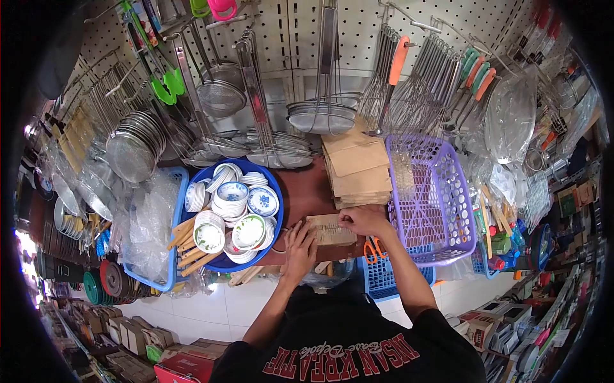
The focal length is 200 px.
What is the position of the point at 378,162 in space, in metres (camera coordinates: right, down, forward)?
(0.179, -0.087, 0.529)

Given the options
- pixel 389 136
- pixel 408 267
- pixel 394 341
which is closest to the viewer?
pixel 394 341

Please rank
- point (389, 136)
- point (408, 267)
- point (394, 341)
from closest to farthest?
point (394, 341) < point (408, 267) < point (389, 136)

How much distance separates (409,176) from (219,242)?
0.625 meters

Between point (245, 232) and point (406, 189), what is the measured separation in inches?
20.39

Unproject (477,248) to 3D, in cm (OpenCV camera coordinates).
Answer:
(86.4, 29.4, 74.4)

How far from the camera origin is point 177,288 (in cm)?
81.7

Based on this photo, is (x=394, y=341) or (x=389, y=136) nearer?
(x=394, y=341)

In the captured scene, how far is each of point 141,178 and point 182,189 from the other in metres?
0.160

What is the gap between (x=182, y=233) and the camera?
46.1cm

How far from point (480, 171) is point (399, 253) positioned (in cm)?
68.9

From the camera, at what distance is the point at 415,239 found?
633mm

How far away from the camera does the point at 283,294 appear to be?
443 mm

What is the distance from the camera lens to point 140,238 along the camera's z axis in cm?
44.1

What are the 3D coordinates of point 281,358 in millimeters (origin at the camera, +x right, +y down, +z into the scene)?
(-56, 274, 236)

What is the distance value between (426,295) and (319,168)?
0.547 metres

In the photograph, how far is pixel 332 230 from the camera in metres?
0.529

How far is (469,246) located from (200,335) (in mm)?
1977

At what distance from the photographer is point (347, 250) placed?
613 mm

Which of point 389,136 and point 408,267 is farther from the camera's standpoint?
point 389,136

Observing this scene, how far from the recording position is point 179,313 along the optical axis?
3.976 ft

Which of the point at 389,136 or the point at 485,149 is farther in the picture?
the point at 389,136

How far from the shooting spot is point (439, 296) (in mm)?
1251
